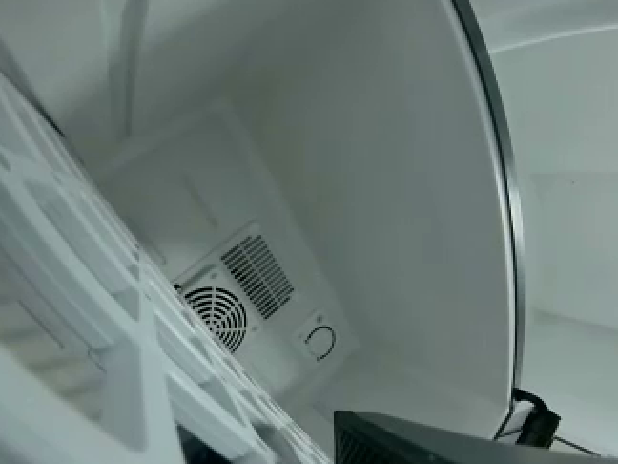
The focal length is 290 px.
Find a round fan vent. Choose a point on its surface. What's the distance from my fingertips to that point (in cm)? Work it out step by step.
Where the fingertips would meet: pixel (305, 399), depth ≈ 11.0 cm
Round fan vent: pixel (216, 306), depth ≈ 27.5 cm
Ahead = object depth − fingertip depth = 27.5 − 11.0 = 16.5 cm
Right of the fingertips ≈ -7.6 cm
Down from the fingertips ≈ -1.5 cm
Straight-line distance = √(ahead² + right² + down²) = √(16.5² + (-7.6)² + (-1.5)²) = 18.2 cm
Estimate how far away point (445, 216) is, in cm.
15.7
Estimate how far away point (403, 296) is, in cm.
24.2
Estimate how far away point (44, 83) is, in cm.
6.5
